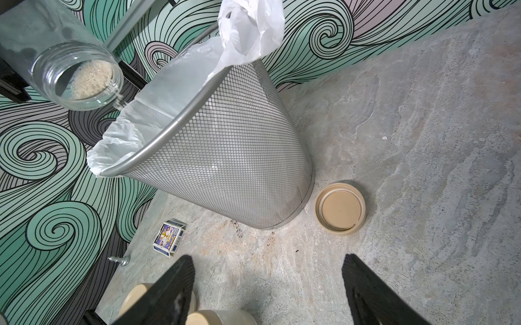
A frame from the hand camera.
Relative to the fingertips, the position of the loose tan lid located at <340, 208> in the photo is higher.
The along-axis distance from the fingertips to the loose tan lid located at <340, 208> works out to 19.2cm.
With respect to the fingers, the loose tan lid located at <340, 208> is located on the right.
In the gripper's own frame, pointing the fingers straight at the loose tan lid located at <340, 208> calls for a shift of 13.0cm to the right and 12.6cm down.
